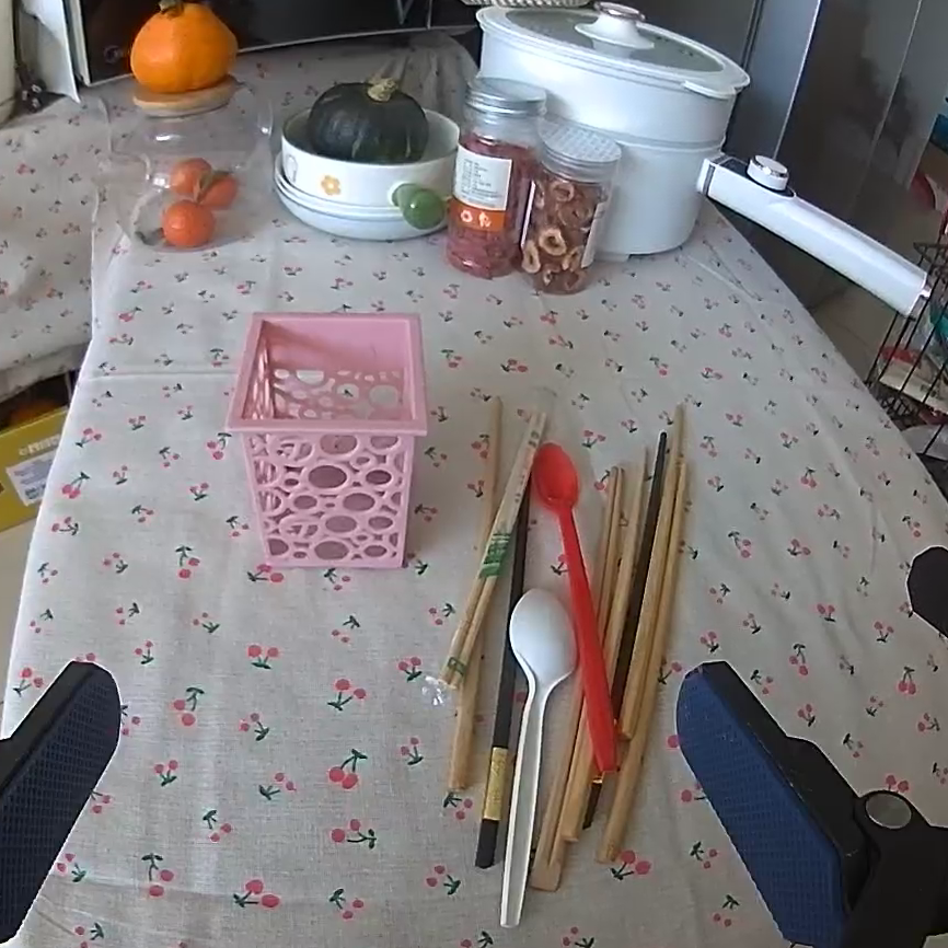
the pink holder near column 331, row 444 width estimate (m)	0.069
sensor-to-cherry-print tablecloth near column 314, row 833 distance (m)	0.239
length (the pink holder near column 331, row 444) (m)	0.119
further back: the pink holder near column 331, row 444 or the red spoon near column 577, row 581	red spoon
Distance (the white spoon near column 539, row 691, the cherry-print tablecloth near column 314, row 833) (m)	0.114
